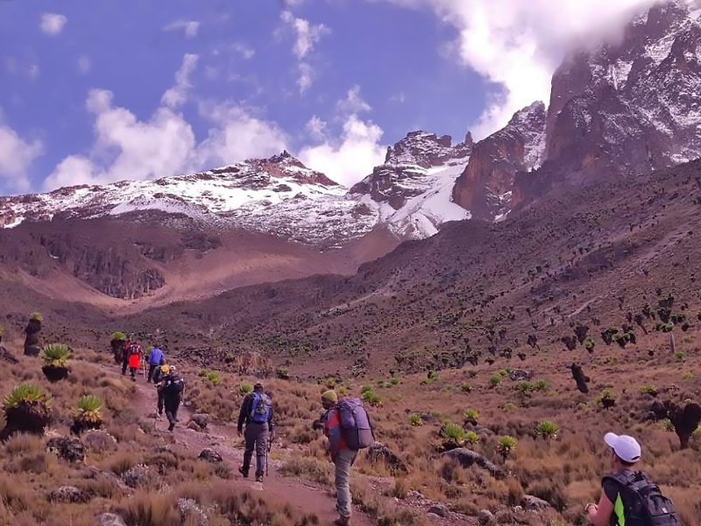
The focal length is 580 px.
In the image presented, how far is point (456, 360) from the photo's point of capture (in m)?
50.4

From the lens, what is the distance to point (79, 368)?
18.5 m

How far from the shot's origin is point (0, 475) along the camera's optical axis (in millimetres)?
7030

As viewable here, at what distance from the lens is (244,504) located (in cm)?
728

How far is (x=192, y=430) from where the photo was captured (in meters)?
14.8

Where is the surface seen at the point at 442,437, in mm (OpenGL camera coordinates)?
(2599, -4888, -16309)

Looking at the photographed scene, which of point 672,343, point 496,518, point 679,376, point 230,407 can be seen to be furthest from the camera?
point 672,343

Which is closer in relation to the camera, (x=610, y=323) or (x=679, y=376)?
(x=679, y=376)

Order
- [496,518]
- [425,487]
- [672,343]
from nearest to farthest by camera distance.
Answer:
[496,518] < [425,487] < [672,343]

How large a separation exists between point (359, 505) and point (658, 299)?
47.4 meters

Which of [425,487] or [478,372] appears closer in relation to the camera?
[425,487]

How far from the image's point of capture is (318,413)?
19688 millimetres

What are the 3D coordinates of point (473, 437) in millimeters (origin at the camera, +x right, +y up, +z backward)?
(3261, -4631, -15362)

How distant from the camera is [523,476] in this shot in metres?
12.1

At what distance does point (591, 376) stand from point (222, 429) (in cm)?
2005

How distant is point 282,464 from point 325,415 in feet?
13.2

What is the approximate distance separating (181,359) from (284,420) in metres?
29.2

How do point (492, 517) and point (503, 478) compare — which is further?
point (503, 478)

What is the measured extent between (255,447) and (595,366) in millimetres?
27442

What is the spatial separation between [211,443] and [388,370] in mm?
40347

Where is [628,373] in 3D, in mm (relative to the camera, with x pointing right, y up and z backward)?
(13561, -5407, -28175)

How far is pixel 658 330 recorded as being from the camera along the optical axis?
40054mm

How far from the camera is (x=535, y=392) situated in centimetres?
2803
